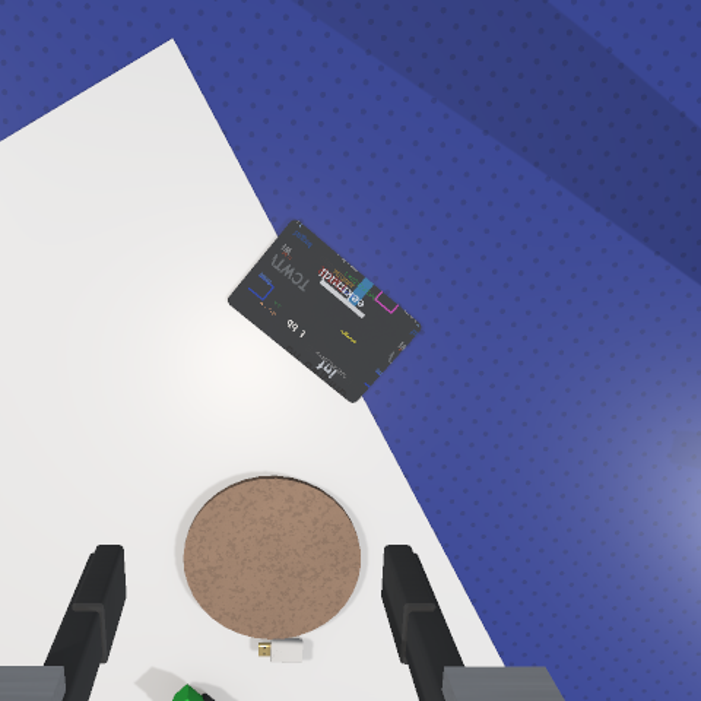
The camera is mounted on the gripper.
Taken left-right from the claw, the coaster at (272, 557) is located 1.0 cm to the right.
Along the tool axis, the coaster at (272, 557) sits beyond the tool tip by 18.3 cm.
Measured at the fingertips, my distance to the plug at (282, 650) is 24.8 cm.
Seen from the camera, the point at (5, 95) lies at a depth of 31.6 cm.
